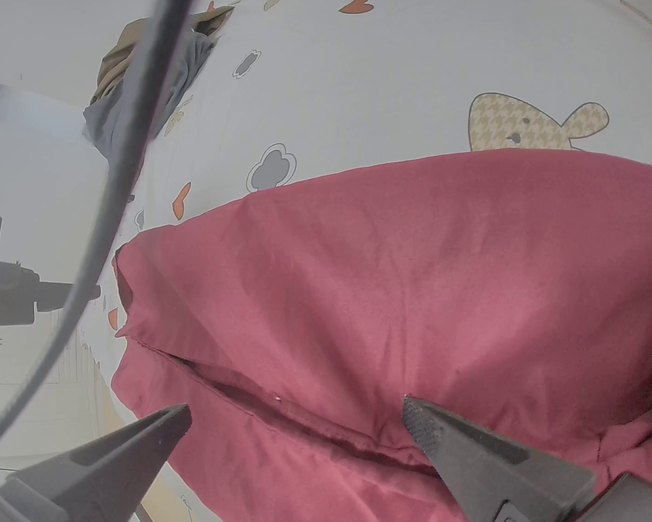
- true distance the spot at x=165, y=235 to the spot at x=235, y=286 (meters): 0.11
- the spot at x=235, y=286 z distance from camera (meters): 0.14
- depth to the spot at x=261, y=207 (meters): 0.15
